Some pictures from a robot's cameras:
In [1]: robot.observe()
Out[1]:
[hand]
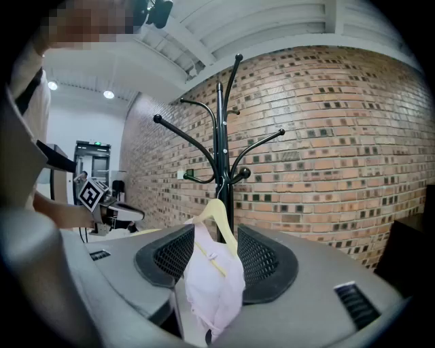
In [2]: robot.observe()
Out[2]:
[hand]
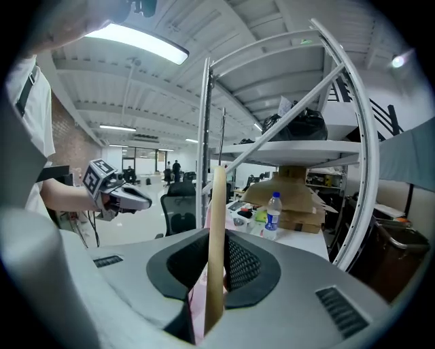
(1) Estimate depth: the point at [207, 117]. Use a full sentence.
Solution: The distance between the lens and the point at [207, 117] is 0.45 metres.
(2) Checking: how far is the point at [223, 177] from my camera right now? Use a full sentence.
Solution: The range from the camera to the point at [223, 177] is 0.11 metres.
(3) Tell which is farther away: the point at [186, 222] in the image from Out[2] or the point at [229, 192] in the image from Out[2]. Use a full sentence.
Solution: Of the point at [186, 222] in the image from Out[2] and the point at [229, 192] in the image from Out[2], the camera is farther from the point at [229, 192] in the image from Out[2].
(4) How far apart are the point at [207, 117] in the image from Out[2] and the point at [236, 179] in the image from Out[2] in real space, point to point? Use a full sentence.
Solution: The real-world distance between the point at [207, 117] in the image from Out[2] and the point at [236, 179] in the image from Out[2] is approximately 4.21 metres.
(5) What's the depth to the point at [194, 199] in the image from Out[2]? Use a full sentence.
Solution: The depth of the point at [194, 199] in the image from Out[2] is 1.22 metres.
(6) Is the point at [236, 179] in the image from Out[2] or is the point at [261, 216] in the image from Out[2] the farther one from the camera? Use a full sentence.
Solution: Of the two, the point at [236, 179] in the image from Out[2] and the point at [261, 216] in the image from Out[2], the farther is the point at [236, 179] in the image from Out[2].
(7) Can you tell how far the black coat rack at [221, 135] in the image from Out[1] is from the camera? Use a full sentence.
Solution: The distance from the camera to the black coat rack at [221, 135] in the image from Out[1] is 0.32 metres.
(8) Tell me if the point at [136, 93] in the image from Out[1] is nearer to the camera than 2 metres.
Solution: no
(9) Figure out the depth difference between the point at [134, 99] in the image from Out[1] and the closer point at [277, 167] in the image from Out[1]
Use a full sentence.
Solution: The point at [134, 99] in the image from Out[1] is farther from the camera than the point at [277, 167] in the image from Out[1] by 3.32 metres.
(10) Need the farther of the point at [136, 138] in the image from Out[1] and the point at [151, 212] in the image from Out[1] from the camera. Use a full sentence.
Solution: Comparing the point at [136, 138] in the image from Out[1] with the point at [151, 212] in the image from Out[1], the object at greater depth is the point at [136, 138] in the image from Out[1].
